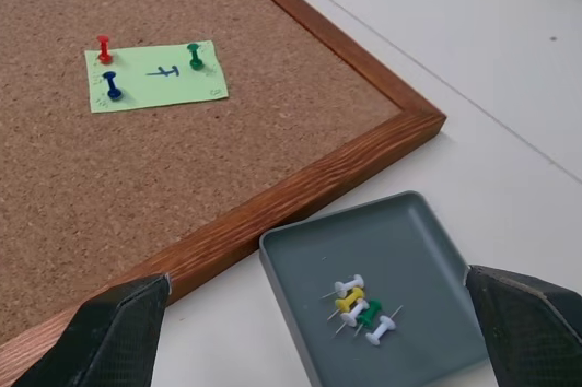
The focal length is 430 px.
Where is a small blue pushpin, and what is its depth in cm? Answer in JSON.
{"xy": [114, 92], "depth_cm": 23.0}
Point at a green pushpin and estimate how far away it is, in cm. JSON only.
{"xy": [197, 63], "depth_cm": 24.8}
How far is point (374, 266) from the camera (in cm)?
19.8
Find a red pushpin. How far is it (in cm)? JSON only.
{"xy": [104, 56], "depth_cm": 24.2}
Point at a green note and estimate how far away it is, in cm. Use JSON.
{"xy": [155, 75], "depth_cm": 24.4}
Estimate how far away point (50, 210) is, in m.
0.19
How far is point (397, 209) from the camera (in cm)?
21.4
